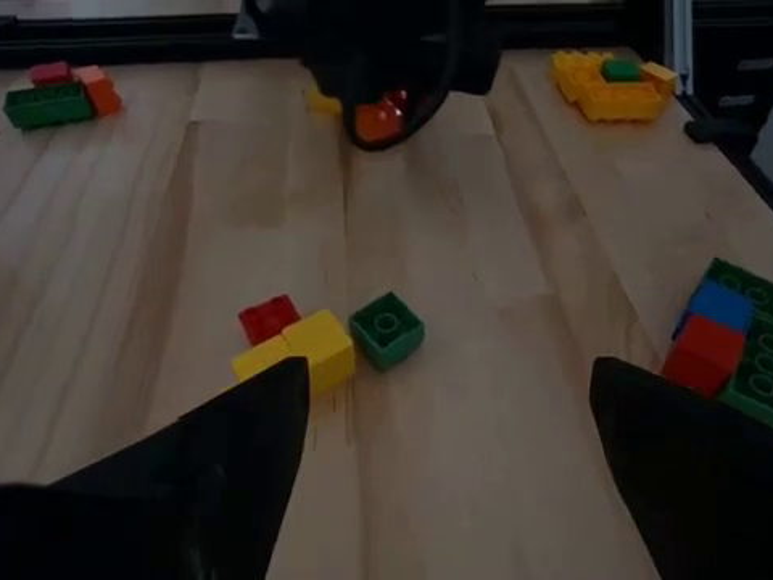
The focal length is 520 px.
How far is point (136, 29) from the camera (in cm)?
57.4
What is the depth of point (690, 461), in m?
0.07
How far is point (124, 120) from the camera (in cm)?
48.1
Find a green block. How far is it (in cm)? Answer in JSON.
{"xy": [387, 329], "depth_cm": 30.8}
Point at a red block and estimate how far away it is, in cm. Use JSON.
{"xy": [706, 353], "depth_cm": 28.3}
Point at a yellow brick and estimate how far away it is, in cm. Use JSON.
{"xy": [316, 337], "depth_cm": 28.6}
